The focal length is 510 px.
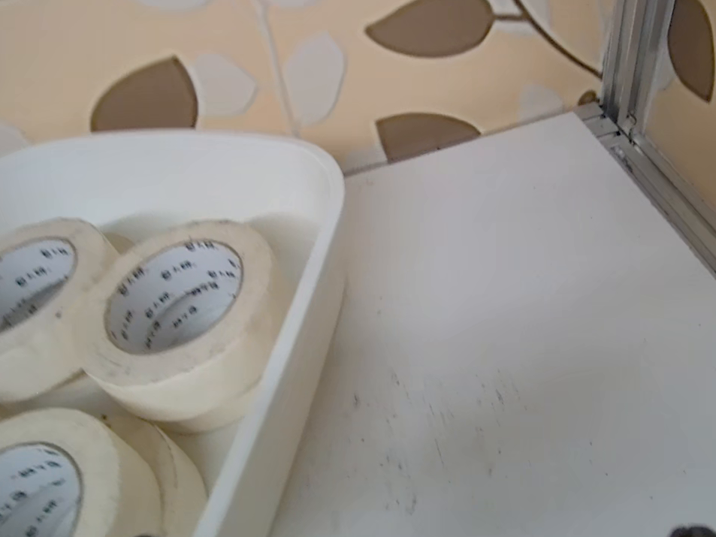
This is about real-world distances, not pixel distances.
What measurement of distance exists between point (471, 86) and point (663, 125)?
16.9 cm

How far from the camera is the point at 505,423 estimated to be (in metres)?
0.295

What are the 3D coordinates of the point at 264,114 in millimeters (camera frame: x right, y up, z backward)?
(-76, 122, -442)

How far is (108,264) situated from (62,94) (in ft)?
0.501

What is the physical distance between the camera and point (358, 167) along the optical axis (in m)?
0.489

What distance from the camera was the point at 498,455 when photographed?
0.284 metres

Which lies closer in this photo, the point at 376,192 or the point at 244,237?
the point at 244,237

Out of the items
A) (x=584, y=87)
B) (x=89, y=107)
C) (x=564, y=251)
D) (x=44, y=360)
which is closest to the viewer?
(x=44, y=360)

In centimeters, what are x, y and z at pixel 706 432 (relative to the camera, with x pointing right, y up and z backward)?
(19.8, -8.7, -26.7)

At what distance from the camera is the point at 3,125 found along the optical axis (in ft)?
1.369

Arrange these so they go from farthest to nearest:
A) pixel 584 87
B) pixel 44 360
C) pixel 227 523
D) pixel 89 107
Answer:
pixel 584 87 > pixel 89 107 > pixel 44 360 > pixel 227 523

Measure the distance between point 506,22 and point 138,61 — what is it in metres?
0.297

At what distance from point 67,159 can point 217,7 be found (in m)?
0.170

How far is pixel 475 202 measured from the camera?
433 millimetres

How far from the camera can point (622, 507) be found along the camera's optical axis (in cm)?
25.2

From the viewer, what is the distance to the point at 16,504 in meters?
0.271

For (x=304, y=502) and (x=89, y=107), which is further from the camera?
(x=89, y=107)

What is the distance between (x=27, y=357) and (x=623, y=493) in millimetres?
344

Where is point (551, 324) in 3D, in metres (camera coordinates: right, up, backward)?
(0.134, -0.036, -0.334)

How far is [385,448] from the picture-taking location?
30.1 centimetres

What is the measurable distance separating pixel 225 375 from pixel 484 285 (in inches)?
7.65

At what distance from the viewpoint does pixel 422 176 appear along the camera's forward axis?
0.473m
